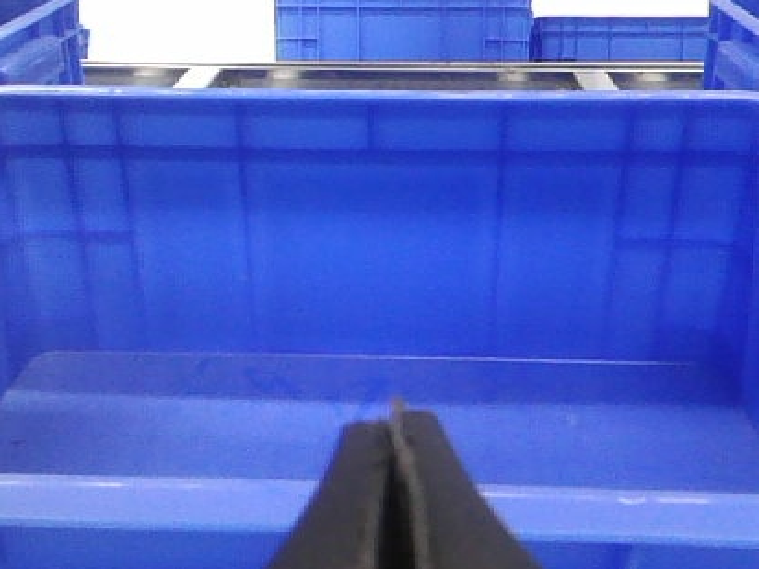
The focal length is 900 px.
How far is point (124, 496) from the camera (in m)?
0.192
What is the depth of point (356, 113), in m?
0.473
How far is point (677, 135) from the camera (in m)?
0.473
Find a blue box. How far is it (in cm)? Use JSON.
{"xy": [24, 37], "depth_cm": 66.4}
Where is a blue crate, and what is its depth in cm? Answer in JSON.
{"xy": [325, 23], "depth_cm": 151.3}
